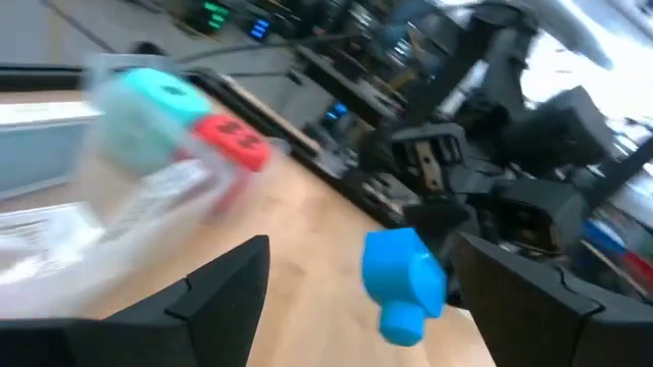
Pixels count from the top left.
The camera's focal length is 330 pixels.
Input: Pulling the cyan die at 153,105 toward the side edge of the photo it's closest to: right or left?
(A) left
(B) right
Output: (A) left
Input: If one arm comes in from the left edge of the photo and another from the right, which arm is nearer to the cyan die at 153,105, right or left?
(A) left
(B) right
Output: (A) left
